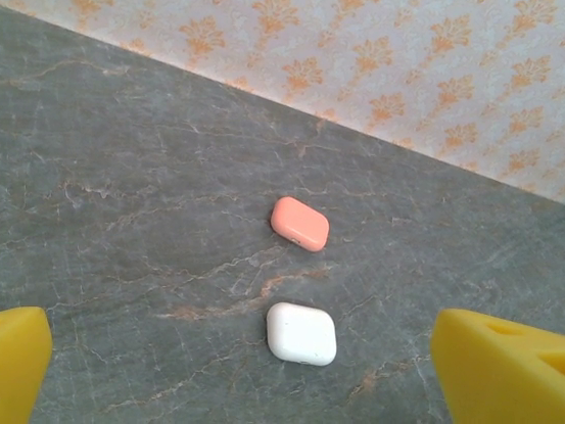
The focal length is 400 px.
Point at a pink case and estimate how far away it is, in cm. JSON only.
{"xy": [295, 220], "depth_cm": 39.0}
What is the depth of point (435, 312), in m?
0.42
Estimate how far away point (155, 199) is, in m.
0.36
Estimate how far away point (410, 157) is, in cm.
59.5
